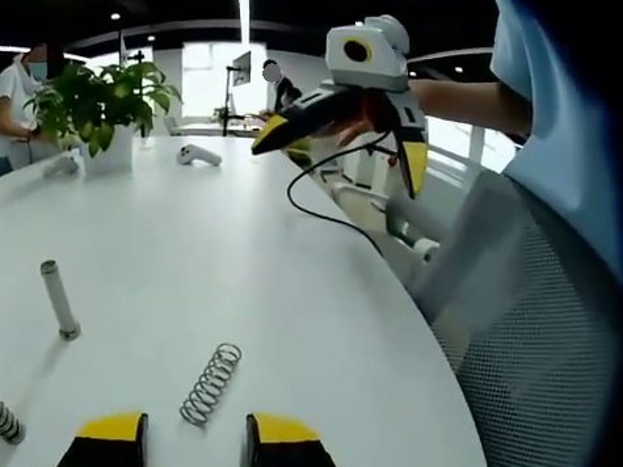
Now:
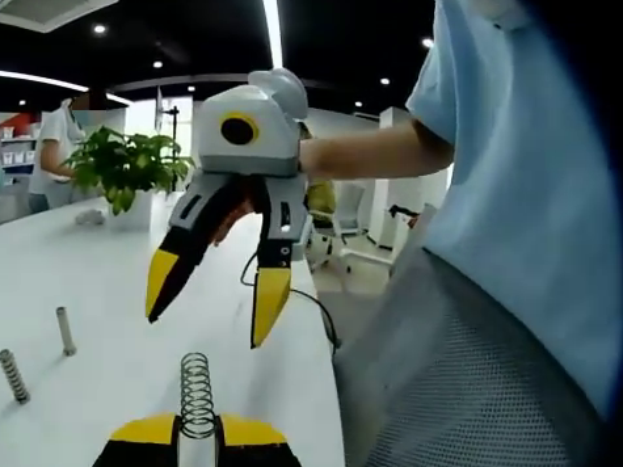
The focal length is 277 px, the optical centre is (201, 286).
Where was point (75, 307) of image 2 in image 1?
[65, 264]
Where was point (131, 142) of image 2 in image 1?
[106, 74]
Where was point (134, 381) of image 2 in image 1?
[191, 361]
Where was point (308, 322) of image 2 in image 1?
[364, 253]
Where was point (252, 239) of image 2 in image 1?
[252, 170]
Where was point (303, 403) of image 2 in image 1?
[410, 352]
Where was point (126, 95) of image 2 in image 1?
[82, 51]
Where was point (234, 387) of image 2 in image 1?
[332, 345]
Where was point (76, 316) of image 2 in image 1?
[69, 277]
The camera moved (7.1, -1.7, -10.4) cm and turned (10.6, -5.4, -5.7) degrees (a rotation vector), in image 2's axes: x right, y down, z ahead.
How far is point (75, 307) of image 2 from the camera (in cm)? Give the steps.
Match in image 1: (65, 264)
Lens distortion: too large to triangulate
Estimated depth ~ 39.0 cm
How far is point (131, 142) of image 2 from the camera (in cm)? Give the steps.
Match in image 1: (106, 74)
Lens distortion: too large to triangulate
Estimated depth ~ 72.2 cm
